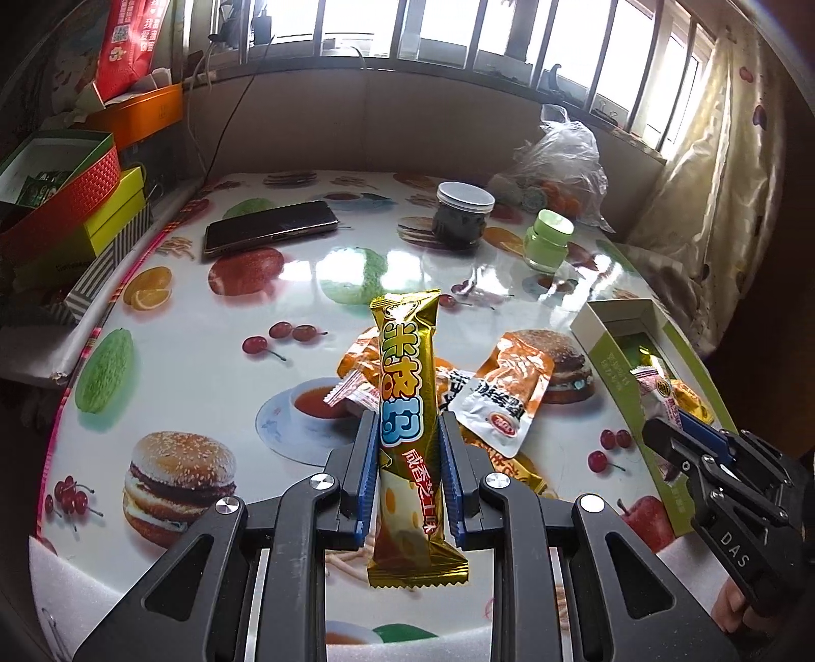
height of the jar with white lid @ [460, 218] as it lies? around 5.9cm
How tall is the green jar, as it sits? around 6.3cm
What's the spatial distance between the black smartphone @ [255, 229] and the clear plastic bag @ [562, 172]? around 47.9cm
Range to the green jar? around 33.5cm
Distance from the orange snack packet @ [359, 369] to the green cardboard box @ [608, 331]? around 22.2cm
